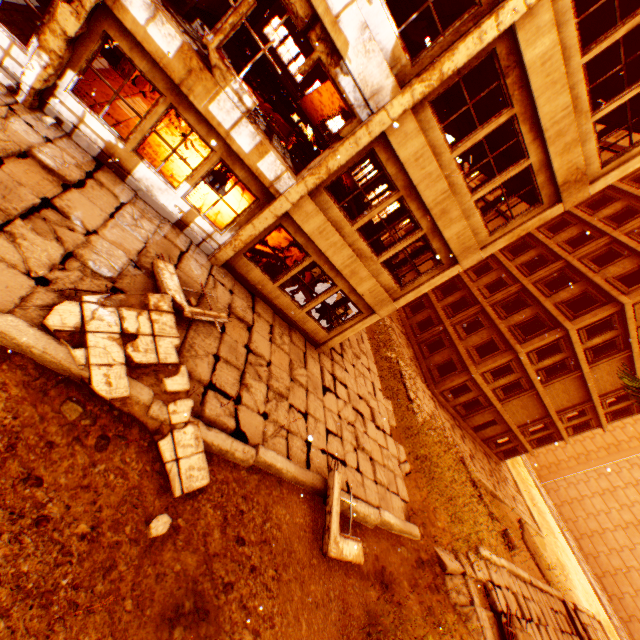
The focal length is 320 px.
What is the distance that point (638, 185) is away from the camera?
2289 centimetres

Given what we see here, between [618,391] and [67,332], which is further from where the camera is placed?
[618,391]

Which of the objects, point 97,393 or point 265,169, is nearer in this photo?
point 97,393

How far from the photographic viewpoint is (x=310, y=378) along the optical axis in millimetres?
10430

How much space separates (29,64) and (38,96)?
1.82 ft

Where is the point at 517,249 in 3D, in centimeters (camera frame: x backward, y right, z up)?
(-2770, 1710, 610)

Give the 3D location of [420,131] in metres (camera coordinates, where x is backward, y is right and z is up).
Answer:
(-7.51, 2.36, 4.42)

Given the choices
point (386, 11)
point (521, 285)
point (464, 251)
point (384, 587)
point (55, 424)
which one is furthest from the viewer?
point (521, 285)

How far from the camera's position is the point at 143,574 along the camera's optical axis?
13.8 feet

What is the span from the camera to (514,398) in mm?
24422

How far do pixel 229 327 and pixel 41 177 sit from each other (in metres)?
4.71

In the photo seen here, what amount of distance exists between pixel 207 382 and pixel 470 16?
29.9 feet

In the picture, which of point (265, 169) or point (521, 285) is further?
point (521, 285)

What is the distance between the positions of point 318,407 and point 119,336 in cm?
607

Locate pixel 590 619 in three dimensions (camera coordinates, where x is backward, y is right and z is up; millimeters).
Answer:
(-25656, 21688, -24013)

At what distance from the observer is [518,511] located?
26281mm

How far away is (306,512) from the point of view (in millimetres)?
7277

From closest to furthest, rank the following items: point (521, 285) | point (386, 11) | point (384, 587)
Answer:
point (386, 11) → point (384, 587) → point (521, 285)

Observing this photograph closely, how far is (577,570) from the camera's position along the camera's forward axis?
3131 centimetres

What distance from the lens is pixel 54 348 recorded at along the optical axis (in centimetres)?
462

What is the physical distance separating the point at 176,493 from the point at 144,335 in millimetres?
2728

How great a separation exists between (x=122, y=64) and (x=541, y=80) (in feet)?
37.9

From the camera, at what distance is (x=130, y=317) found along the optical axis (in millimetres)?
5738
